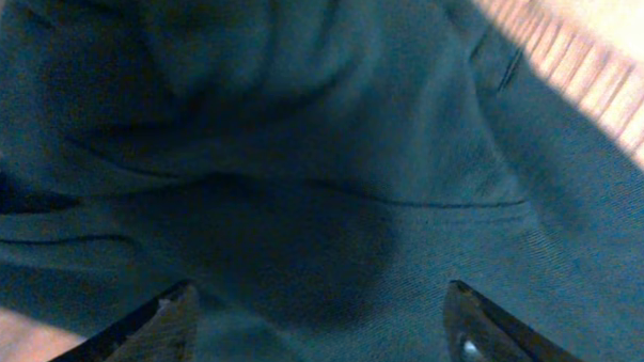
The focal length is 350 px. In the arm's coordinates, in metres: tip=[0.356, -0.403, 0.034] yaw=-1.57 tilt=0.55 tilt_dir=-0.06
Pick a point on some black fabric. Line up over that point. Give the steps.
Black fabric: pixel (313, 151)
Spot straight below the gripper: (317, 288)
Gap right in the picture ≈ -0.002 m
Gap up in the picture ≈ 0.051 m
Picture right, in the arm's axes = (cos(yaw), sin(yaw)) = (cos(-1.57), sin(-1.57)) = (0.001, -1.000)
Picture up, in the arm's axes = (-sin(yaw), cos(yaw)) = (1.000, 0.001)
Move = gap right × picture right + gap up × picture up = -0.002 × (0.001, -1.000) + 0.051 × (1.000, 0.001) = (0.051, 0.002) m
Goal = tip + move = (0.356, -0.403) + (0.051, 0.002) = (0.407, -0.401) m
Length of the move = √(0.051² + 0.002²) = 0.051 m
Lined up before moving (within 0.02 m)? 0.051 ≥ 0.02, so no
